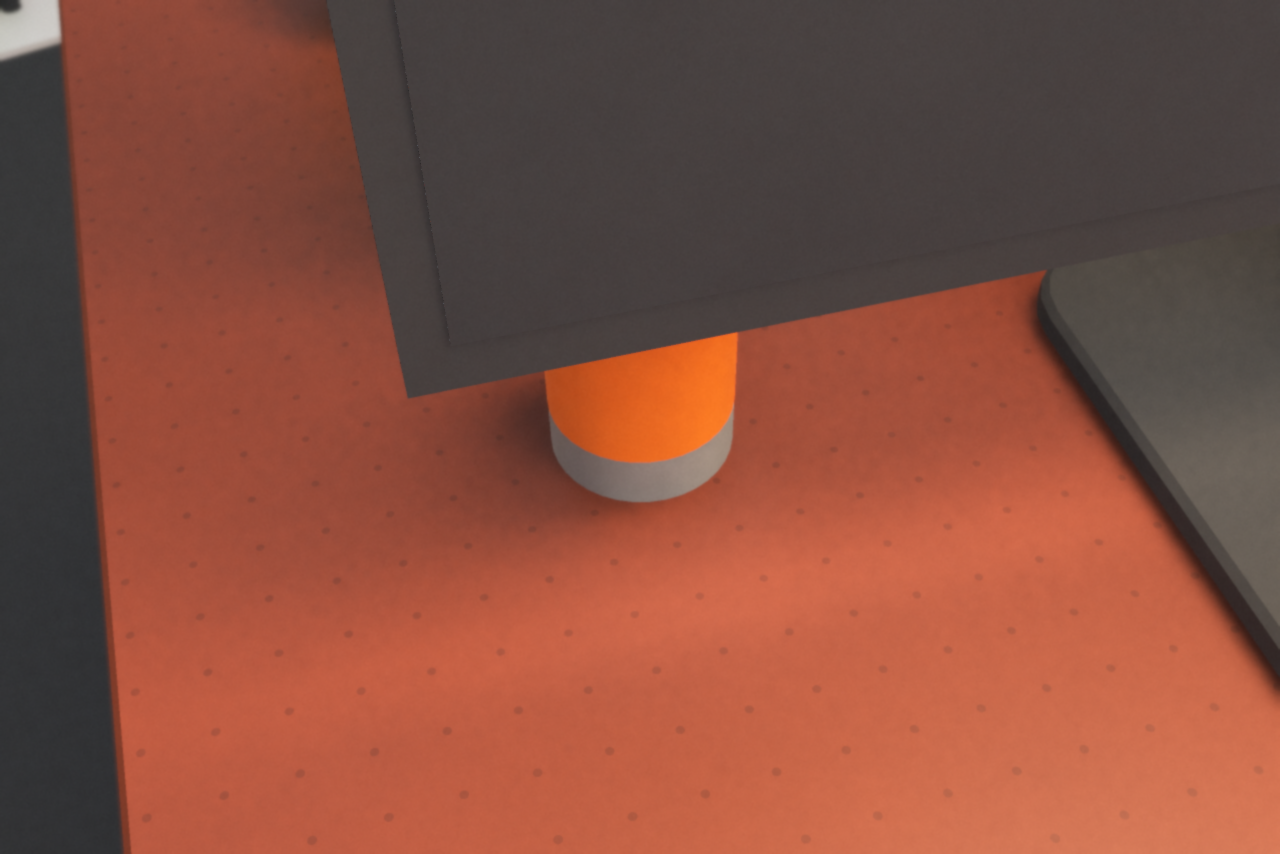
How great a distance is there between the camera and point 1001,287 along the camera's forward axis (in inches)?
15.67

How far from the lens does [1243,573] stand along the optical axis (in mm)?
316

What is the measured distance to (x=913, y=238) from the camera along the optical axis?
25.1 cm

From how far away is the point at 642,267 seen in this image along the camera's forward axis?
239mm

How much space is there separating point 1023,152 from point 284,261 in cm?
24.1

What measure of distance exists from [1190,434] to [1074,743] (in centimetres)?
9.2

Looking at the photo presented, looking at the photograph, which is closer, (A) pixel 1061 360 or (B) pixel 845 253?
(B) pixel 845 253

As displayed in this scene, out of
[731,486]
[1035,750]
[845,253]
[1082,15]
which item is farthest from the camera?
[731,486]

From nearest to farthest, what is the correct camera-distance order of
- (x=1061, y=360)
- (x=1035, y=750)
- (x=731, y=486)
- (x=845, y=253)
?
1. (x=845, y=253)
2. (x=1035, y=750)
3. (x=731, y=486)
4. (x=1061, y=360)

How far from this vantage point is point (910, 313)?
0.39 meters

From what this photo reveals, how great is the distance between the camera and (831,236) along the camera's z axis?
0.24 m

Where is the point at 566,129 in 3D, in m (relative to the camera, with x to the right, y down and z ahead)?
(-0.011, -0.046, 0.214)

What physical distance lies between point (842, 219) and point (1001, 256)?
3.8cm

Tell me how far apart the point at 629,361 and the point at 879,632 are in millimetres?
85

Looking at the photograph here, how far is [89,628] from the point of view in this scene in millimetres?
1099

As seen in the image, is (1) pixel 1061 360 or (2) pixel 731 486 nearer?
(2) pixel 731 486

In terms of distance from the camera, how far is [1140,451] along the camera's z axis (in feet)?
1.13

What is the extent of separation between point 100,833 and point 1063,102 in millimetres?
935

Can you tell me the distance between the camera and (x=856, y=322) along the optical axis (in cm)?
38.9

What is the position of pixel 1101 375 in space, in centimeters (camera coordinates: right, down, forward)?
(12.0, -1.3, 36.0)

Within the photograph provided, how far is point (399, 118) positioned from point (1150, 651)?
0.687 ft

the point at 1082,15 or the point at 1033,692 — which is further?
the point at 1033,692

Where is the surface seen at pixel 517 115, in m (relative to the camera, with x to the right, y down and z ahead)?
(-0.019, -0.047, 0.210)
